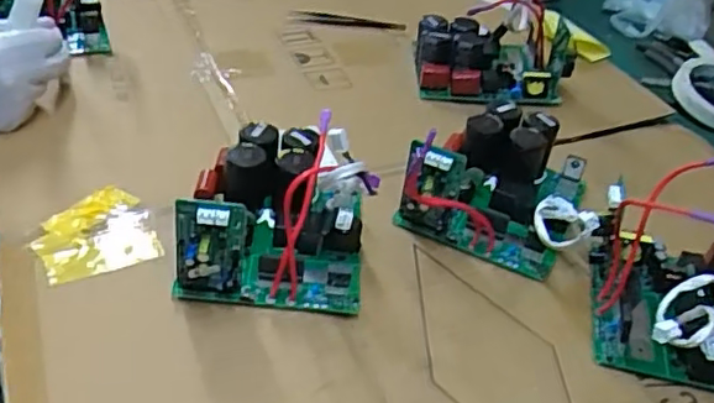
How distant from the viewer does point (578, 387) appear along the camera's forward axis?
0.461 m

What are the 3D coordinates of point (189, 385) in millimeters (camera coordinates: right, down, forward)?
(-98, 108, 438)

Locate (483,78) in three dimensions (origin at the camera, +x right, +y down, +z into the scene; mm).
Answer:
(123, -120, 724)

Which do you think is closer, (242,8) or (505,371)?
(505,371)

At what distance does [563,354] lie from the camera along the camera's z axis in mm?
485

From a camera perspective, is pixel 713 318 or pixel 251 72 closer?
pixel 713 318

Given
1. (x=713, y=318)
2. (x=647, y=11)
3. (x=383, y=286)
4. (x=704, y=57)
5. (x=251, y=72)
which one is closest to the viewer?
(x=713, y=318)

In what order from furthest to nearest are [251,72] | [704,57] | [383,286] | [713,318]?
[704,57] → [251,72] → [383,286] → [713,318]

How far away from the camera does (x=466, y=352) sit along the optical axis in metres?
0.473

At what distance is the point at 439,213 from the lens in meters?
0.556

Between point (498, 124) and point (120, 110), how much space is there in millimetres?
325

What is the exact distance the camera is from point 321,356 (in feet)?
1.494

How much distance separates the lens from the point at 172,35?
80.5 cm

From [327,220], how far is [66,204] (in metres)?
0.200

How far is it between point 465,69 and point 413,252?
9.78 inches

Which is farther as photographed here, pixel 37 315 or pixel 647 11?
pixel 647 11

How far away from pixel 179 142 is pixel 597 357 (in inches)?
14.02

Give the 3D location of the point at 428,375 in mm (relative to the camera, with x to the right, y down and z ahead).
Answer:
(44, 107, 459)

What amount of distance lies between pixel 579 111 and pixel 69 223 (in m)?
0.479

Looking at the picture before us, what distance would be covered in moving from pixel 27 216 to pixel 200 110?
19.6 centimetres

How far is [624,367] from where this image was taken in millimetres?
478

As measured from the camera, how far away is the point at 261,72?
0.733 metres

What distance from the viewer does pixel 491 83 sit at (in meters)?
0.732
